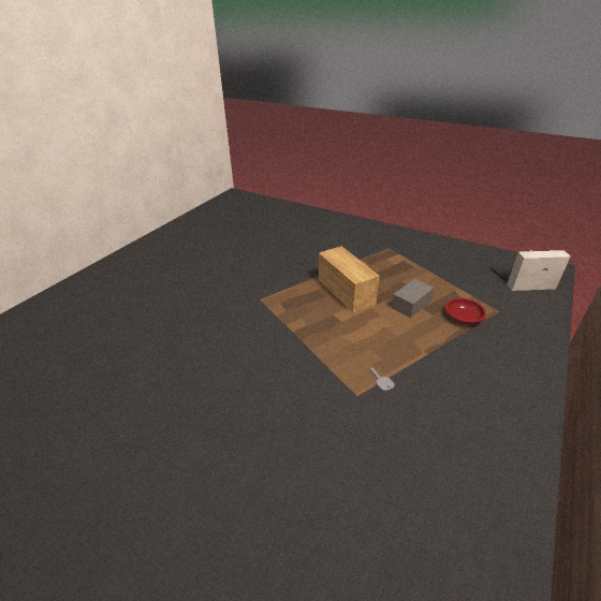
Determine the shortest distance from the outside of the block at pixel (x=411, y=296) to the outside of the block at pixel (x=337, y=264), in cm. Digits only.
3
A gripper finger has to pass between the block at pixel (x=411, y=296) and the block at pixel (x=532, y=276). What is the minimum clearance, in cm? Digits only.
19
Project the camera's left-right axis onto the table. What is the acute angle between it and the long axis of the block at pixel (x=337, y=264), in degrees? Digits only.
61
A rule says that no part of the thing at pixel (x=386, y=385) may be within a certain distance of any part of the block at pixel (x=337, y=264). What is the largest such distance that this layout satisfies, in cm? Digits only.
16
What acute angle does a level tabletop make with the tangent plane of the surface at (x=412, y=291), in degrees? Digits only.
0
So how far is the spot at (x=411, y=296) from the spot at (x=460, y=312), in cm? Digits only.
11
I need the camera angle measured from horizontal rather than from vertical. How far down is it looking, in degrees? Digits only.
37
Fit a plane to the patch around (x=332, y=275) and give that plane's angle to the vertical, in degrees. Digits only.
0
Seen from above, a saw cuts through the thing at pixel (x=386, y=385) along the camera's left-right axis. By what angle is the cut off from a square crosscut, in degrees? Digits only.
26
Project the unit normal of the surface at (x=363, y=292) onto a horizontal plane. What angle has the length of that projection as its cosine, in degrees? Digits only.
0
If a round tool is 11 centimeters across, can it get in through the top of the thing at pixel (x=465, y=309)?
No.
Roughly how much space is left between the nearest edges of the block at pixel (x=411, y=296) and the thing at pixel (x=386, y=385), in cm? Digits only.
17
